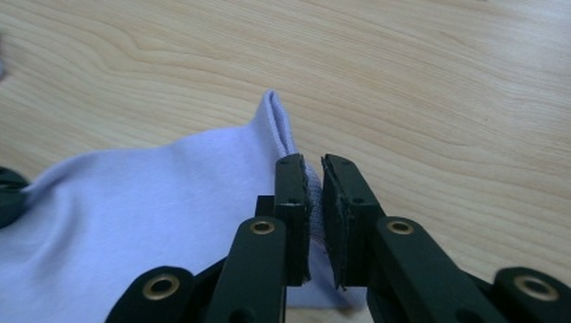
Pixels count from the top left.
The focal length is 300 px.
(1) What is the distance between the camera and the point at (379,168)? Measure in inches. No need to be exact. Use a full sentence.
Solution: Along the camera's viewing axis, the point at (379,168) is 6 in out.
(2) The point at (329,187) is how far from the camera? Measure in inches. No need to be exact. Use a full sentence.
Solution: Seen from the camera, the point at (329,187) lies at a depth of 4 in.
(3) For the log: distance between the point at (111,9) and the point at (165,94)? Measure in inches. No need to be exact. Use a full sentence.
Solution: distance from the point at (111,9) to the point at (165,94) is roughly 5 in
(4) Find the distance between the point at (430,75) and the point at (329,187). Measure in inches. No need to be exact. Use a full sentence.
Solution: Measured point to point, the point at (430,75) and the point at (329,187) are 6 in apart.
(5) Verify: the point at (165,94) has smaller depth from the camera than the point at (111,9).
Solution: yep
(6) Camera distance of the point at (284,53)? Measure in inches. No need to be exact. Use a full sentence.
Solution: Relative to the camera, the point at (284,53) sits at a depth of 8 in.
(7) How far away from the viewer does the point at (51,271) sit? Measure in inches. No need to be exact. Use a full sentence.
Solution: The distance between the lens and the point at (51,271) is 5 in.
